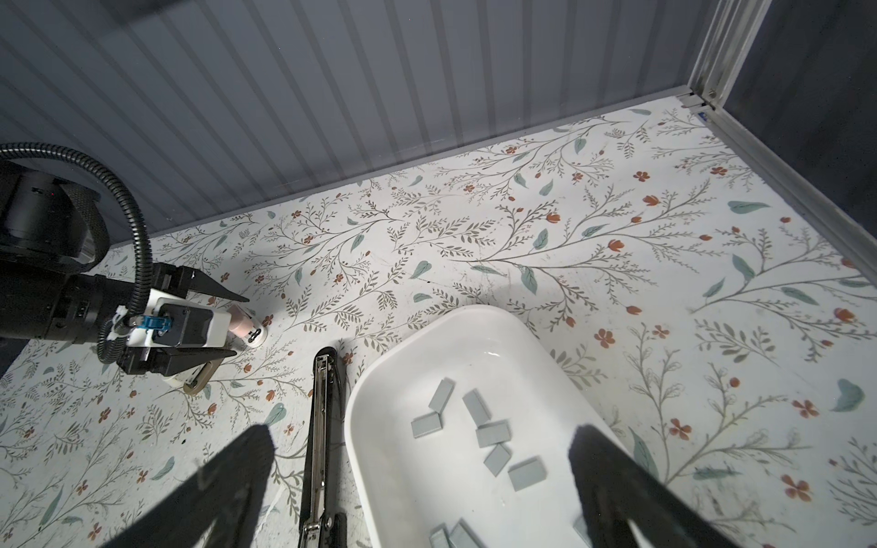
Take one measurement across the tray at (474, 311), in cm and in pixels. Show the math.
Actual span ≈ 18.4 cm
Opposite edges: (344, 426), (608, 426)
Span in pixels = 608 - 344 = 264 px
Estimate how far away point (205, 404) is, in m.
0.365
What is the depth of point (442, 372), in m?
0.300
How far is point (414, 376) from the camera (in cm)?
29.1
